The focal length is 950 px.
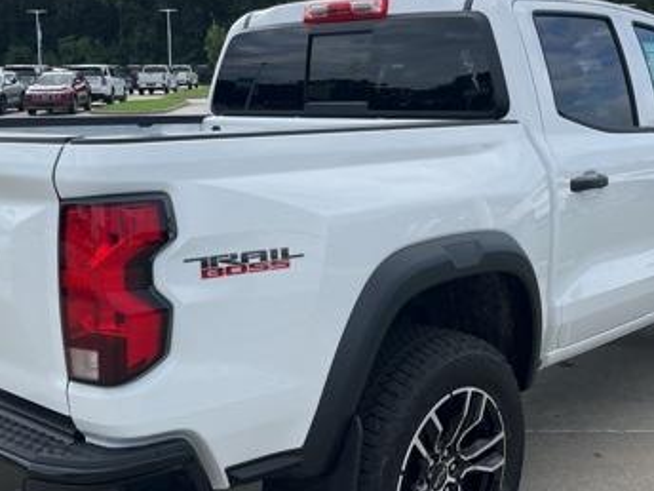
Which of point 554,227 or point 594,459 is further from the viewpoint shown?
point 594,459

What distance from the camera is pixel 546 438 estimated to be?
14.9 ft

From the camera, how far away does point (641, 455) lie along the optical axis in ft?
14.2

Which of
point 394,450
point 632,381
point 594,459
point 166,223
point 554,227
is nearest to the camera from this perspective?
point 166,223

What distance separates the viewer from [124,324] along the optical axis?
7.14 feet

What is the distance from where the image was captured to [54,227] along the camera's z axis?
2199mm

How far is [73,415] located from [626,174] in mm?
2580

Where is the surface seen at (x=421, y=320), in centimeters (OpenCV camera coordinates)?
(33, 26, 335)

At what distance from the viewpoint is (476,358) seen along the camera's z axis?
9.86 feet

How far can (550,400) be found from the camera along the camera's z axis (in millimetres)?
5058

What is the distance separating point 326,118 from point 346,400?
1.80m

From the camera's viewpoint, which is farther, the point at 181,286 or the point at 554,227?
the point at 554,227

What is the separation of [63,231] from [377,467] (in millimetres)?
1126

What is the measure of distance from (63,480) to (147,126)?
8.82 feet

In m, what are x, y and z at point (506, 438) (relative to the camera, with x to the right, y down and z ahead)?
(0.61, 0.66, 3.24)

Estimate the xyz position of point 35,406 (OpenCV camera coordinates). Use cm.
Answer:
(-75, 41, 239)

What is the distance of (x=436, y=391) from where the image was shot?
113 inches

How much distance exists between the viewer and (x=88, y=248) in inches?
85.5

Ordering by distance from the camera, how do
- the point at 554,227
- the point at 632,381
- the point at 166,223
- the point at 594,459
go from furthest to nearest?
the point at 632,381 > the point at 594,459 > the point at 554,227 > the point at 166,223

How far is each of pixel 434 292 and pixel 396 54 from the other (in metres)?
1.16

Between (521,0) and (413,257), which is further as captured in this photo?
(521,0)

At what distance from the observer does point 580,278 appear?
12.3ft

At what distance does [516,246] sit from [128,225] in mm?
1531
